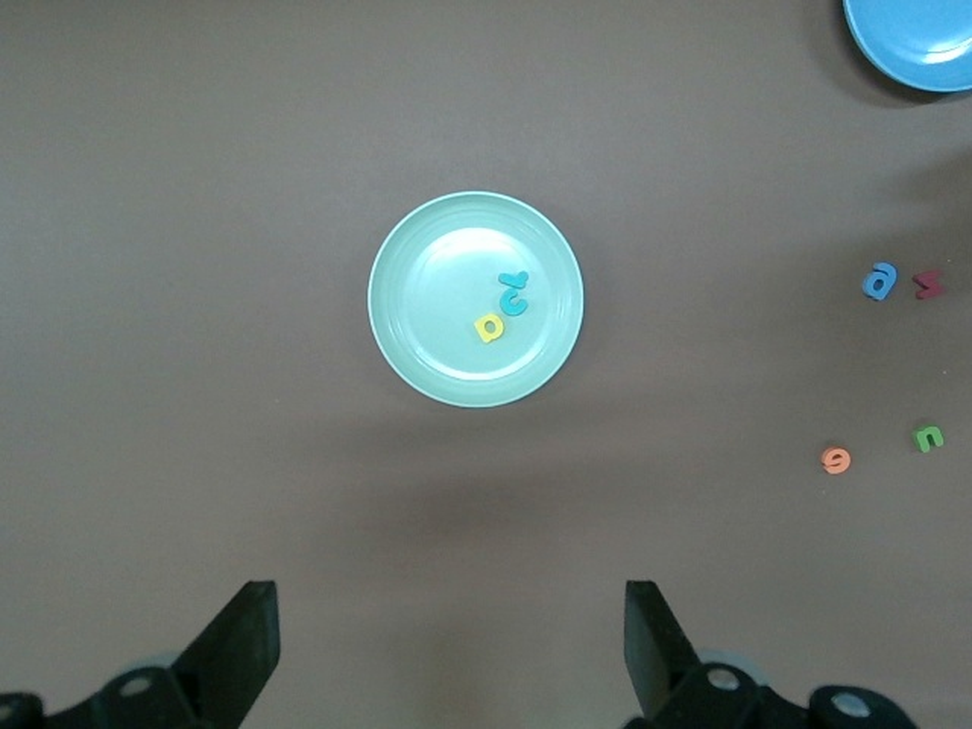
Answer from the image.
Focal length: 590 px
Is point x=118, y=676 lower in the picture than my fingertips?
yes
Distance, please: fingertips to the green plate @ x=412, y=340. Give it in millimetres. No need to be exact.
412 mm
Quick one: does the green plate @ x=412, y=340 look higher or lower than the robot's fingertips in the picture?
higher
